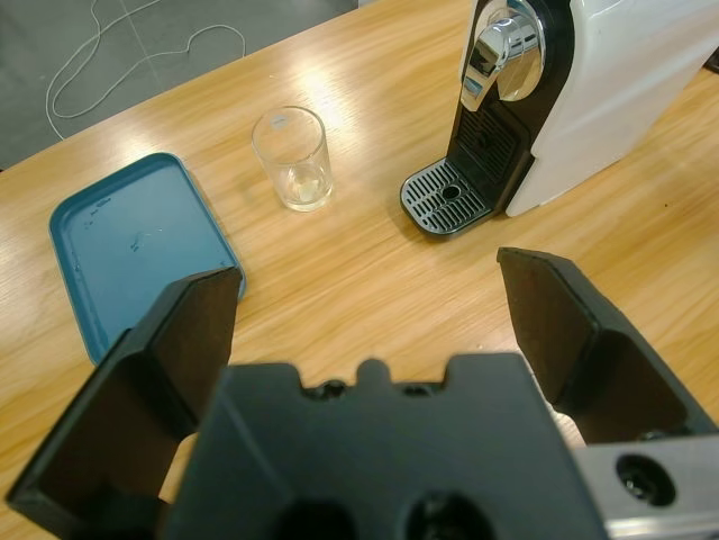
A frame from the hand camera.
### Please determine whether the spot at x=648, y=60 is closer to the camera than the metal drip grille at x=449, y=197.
Yes

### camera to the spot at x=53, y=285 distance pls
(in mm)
369 mm

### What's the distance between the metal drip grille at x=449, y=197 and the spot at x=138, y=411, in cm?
34.2 cm

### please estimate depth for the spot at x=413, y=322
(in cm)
33.7 cm

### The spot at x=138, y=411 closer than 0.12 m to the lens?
Yes

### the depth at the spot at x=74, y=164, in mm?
426 mm

